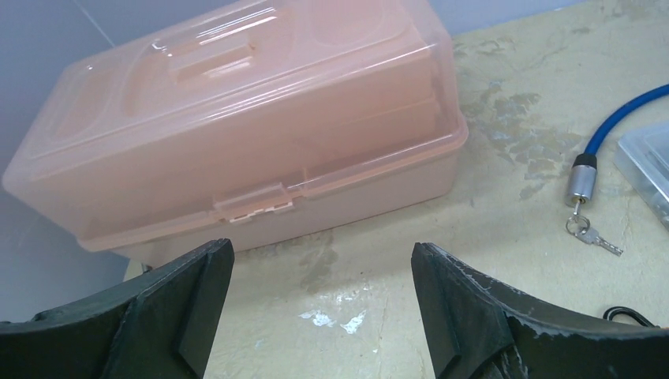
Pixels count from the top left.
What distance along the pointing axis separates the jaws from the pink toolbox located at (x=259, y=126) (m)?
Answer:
0.144 m
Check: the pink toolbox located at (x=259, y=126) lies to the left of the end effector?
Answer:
yes
